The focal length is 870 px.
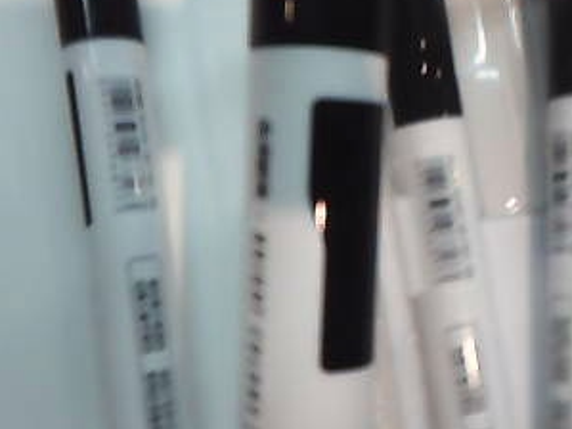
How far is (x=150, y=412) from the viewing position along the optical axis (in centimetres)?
16.1

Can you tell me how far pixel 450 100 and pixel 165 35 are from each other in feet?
0.190

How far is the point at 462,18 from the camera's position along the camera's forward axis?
0.178 m

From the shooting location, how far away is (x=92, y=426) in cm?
17.4

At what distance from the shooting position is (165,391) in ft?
0.532

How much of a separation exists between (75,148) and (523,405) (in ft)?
0.327

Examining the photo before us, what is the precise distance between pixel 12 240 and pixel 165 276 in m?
0.032

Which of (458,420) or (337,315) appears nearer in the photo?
(337,315)

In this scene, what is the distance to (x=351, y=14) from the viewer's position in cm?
7.9

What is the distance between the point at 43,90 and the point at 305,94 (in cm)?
10.7

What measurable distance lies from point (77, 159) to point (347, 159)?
0.345 feet

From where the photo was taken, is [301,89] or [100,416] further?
[100,416]

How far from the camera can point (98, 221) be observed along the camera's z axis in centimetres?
16.2

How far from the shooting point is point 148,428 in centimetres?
16.0

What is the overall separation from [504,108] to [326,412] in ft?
0.366

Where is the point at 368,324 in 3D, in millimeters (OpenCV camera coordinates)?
(8, 11, 84)

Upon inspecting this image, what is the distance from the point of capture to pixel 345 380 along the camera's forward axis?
82mm

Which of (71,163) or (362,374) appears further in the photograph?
(71,163)

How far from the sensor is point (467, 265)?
16.3 cm

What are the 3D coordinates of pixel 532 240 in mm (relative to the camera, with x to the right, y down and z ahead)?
(50, 5, 174)

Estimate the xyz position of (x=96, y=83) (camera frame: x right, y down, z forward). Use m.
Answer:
(-0.034, -0.023, 0.162)
